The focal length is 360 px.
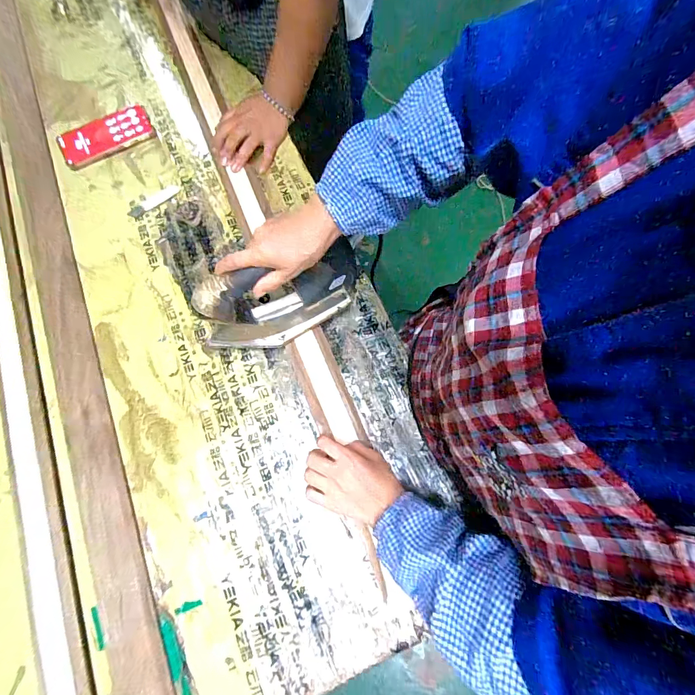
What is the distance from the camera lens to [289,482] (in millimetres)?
475

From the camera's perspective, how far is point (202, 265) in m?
0.572

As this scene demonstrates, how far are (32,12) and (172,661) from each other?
3.888ft

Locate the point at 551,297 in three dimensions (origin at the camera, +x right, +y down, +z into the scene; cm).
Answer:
(12.2, -3.0, 21.4)

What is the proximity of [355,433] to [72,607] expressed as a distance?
40.6 cm

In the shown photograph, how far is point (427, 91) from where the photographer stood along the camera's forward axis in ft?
1.091

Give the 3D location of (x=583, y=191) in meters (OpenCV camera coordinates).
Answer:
(0.137, -0.091, 0.208)

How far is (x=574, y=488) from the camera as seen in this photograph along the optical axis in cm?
19.8

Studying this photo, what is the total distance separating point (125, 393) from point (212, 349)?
133mm

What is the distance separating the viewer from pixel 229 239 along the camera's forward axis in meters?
0.587

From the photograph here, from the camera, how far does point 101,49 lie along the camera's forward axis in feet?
2.368

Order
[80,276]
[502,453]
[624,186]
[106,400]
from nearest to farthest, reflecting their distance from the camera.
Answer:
1. [624,186]
2. [502,453]
3. [106,400]
4. [80,276]

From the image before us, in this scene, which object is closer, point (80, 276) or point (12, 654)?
point (12, 654)

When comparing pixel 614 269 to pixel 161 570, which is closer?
pixel 614 269

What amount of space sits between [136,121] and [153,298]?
350 mm

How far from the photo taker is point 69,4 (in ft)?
2.447

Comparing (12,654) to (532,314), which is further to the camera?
(12,654)

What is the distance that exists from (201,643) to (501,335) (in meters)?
0.486

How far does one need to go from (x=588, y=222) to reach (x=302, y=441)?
0.403m

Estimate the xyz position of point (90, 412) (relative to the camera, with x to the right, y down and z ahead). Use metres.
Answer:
(-0.355, 0.090, 0.494)

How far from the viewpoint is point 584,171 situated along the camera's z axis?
0.209 m

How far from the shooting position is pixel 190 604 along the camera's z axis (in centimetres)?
43.3

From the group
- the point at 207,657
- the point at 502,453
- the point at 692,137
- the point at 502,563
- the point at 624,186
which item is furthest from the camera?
the point at 207,657
